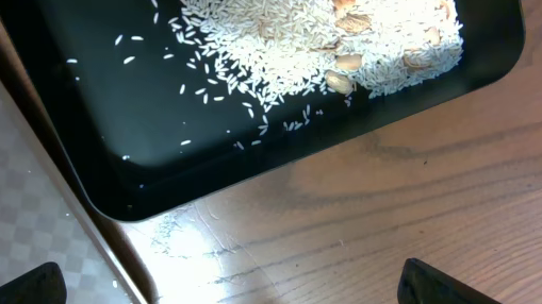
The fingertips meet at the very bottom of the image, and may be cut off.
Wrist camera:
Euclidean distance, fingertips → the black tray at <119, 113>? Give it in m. 0.163 m
